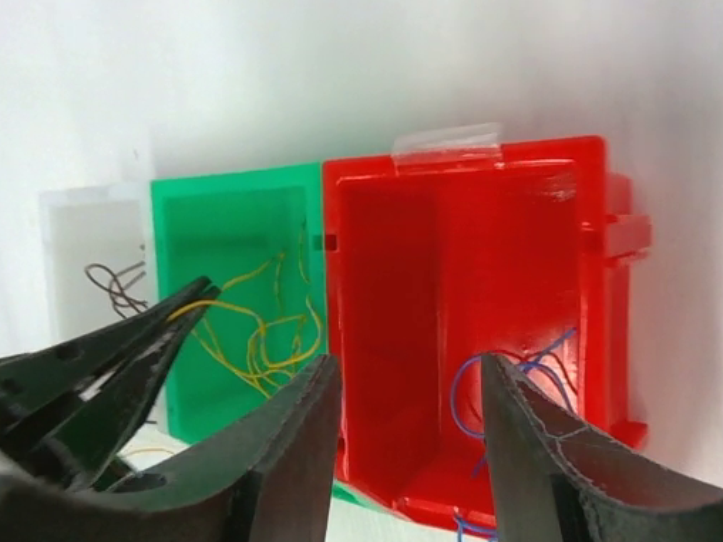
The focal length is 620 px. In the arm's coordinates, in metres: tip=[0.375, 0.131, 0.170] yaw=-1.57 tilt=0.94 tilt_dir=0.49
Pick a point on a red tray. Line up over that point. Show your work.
Red tray: pixel (481, 243)
Going straight down, the gripper lands at: (601, 304)
Offset right in the image ≈ -0.058 m
Offset up in the image ≈ 0.028 m
Image right, in the arm's axes = (cos(yaw), sin(yaw)) = (cos(-1.57), sin(-1.57)) = (0.001, -1.000)
Image up, in the arm's axes = (-sin(yaw), cos(yaw)) = (1.000, 0.001)
Move = offset right * image right + offset up * image up = -0.058 * (0.001, -1.000) + 0.028 * (1.000, 0.001) = (0.028, 0.058) m
Goal = tip + move = (0.375, 0.131) + (0.028, 0.058) = (0.403, 0.189) m
Length of the move = sqrt(0.028^2 + 0.058^2) = 0.064 m
Lined up before the move (within 0.02 m)? 0.064 >= 0.02, so no
